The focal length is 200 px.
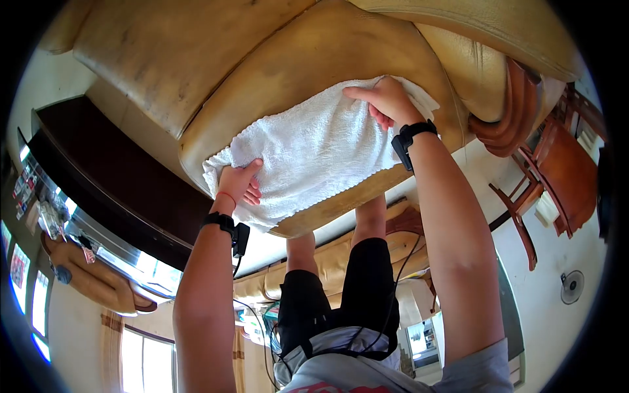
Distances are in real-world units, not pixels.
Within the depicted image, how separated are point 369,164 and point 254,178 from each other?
26.8 cm

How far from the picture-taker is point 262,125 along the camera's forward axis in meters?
0.351

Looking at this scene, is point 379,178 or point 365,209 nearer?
point 379,178

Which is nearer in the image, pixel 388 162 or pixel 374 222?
pixel 388 162

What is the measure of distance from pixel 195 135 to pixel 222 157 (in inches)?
3.56

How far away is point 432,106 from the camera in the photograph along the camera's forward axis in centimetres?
32.8

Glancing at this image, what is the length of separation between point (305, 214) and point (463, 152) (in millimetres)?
1197

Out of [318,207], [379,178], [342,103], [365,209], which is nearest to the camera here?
[342,103]

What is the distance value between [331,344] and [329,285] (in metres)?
0.934

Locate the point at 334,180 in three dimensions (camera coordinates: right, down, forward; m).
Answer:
(0.064, -0.033, 0.477)

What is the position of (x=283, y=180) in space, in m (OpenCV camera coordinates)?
(-0.054, -0.031, 0.457)

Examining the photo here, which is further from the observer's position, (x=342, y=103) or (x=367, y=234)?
(x=367, y=234)

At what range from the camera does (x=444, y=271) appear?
0.176 metres

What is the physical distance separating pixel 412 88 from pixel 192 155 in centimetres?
49.8

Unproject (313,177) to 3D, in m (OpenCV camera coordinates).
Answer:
(0.014, -0.037, 0.444)

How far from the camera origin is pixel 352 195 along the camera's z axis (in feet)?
1.760

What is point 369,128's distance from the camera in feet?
1.268

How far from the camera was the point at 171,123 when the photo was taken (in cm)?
42.1

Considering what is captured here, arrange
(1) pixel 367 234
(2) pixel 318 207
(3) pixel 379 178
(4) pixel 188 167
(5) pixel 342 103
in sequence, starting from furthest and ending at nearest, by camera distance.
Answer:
(1) pixel 367 234, (2) pixel 318 207, (3) pixel 379 178, (4) pixel 188 167, (5) pixel 342 103

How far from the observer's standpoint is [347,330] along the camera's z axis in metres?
0.453

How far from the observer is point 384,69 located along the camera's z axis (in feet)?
1.003

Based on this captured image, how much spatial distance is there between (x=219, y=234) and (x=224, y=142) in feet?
0.613

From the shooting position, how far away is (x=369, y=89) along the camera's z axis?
0.318 m
